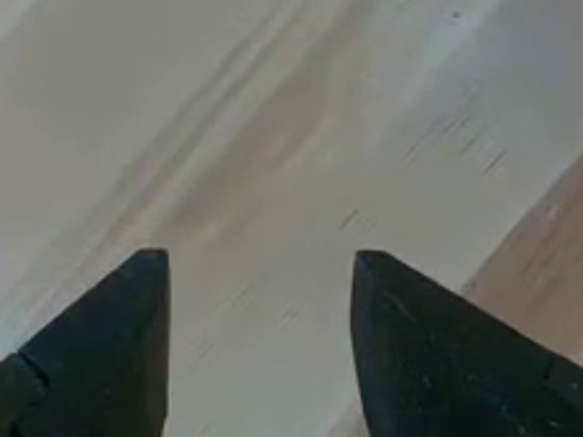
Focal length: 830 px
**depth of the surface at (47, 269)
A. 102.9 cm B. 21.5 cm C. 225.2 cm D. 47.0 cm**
B.

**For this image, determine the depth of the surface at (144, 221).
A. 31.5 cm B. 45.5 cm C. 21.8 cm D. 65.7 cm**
C.

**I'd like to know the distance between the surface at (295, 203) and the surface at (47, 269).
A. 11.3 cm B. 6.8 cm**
B.

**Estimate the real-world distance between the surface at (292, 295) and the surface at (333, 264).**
1.4 cm

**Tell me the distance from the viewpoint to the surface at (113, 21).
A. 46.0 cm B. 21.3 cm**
B.

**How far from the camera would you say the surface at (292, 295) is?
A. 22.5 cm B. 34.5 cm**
A.

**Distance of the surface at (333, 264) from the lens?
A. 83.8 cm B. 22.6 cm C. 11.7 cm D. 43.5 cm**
B.

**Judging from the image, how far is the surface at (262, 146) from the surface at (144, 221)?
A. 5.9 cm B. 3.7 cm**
B.

